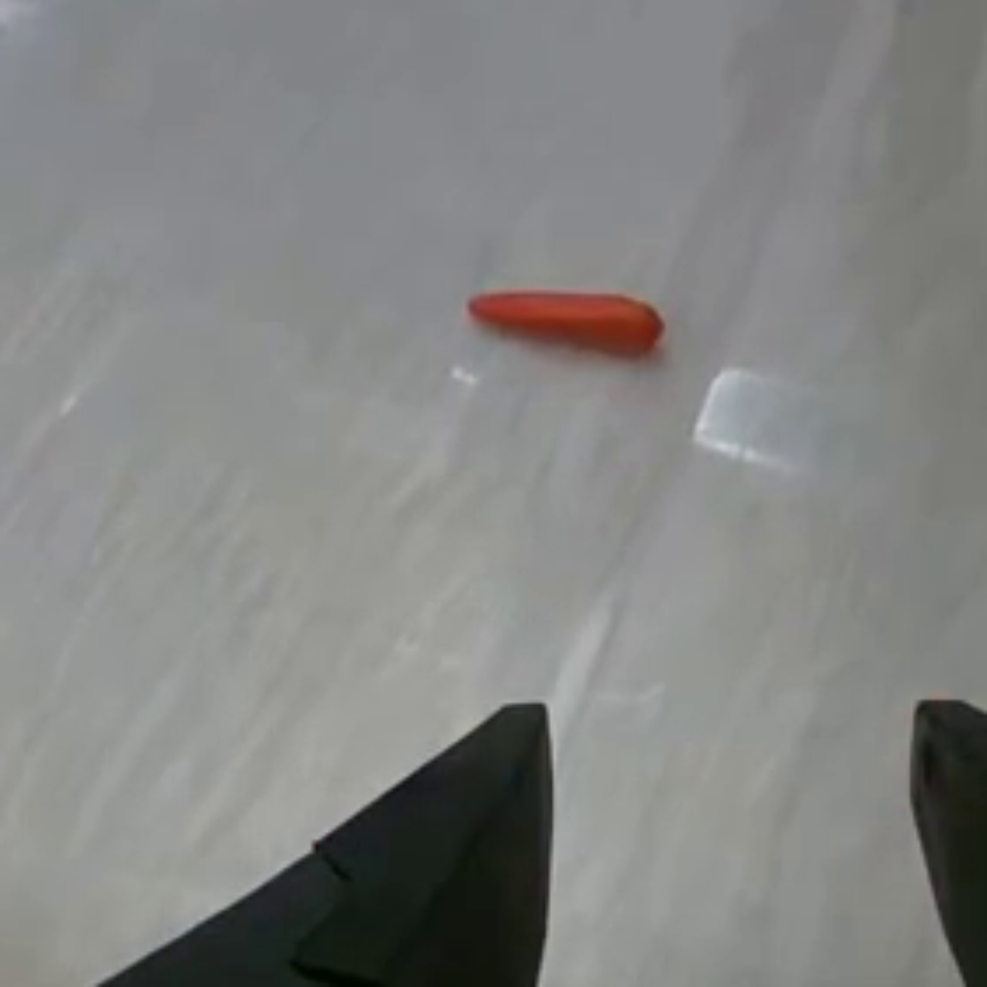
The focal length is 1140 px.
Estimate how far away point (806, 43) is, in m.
0.365
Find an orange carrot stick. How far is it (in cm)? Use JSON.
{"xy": [600, 320], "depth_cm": 31.4}
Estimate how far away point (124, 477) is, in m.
0.311
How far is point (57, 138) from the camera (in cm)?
36.5
